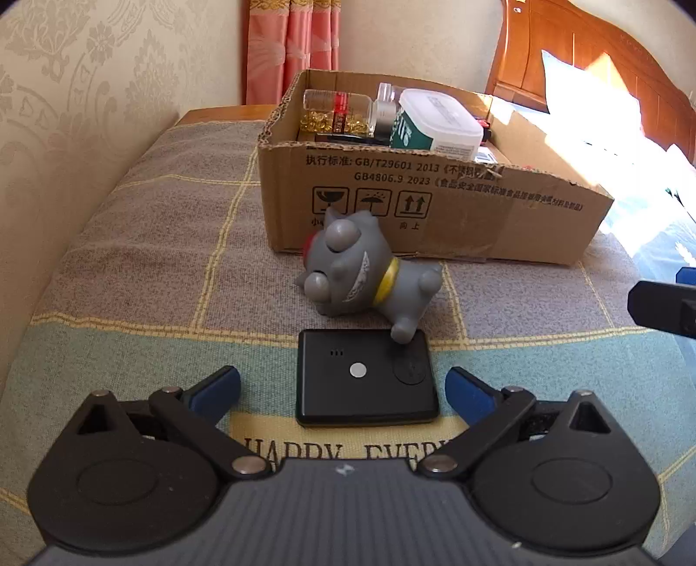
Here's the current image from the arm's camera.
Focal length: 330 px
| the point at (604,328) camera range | 195 millimetres |
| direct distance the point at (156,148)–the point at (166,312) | 239 millimetres |
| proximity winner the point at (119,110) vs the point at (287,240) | The point at (287,240) |
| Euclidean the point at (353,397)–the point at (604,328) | 211 millimetres |
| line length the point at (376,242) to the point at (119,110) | 315 millimetres |
